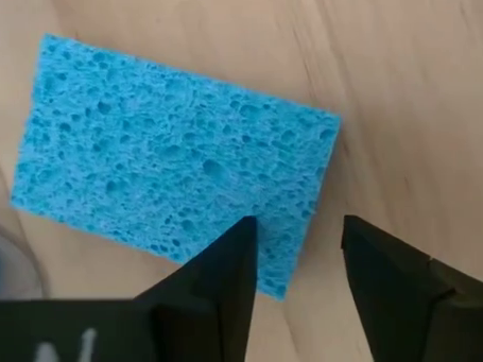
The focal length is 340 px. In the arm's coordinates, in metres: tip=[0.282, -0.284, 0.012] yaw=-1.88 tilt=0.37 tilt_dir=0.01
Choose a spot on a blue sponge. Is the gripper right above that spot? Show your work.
Blue sponge: at (164, 153)
Where the gripper would land: (303, 234)
Gap right in the picture ≈ -0.045 m
Gap up in the picture ≈ 0.026 m
Picture right, in the arm's axes = (cos(yaw), sin(yaw)) = (cos(-1.88), sin(-1.88)) = (-0.304, -0.953)
Picture up, in the arm's axes = (-sin(yaw), cos(yaw)) = (0.953, -0.304)
Move = gap right * picture right + gap up * picture up = -0.045 * (-0.304, -0.953) + 0.026 * (0.953, -0.304) = (0.038, 0.035) m
Target = tip + move = (0.282, -0.284) + (0.038, 0.035) = (0.320, -0.249) m
Length of the move = sqrt(0.038^2 + 0.035^2) = 0.052 m
Lined up (within 0.02 m)? 0.052 >= 0.02, so no
